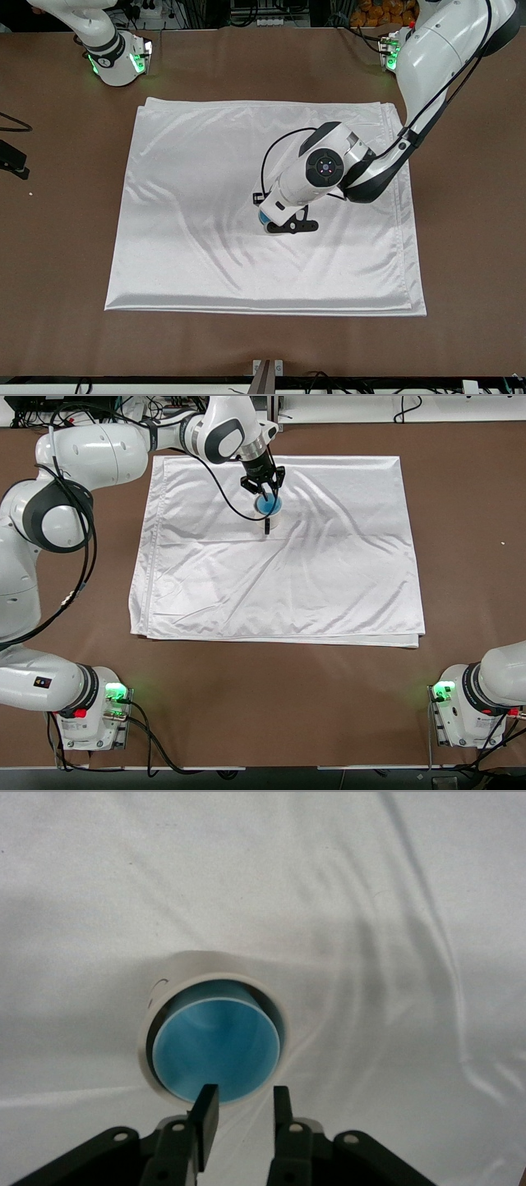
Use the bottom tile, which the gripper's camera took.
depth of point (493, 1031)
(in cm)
Roughly 37.5 cm from the viewpoint.

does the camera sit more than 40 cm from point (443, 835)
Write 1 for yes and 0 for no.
0

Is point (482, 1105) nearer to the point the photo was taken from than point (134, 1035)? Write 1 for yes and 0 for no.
0

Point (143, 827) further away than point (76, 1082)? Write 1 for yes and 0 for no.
0

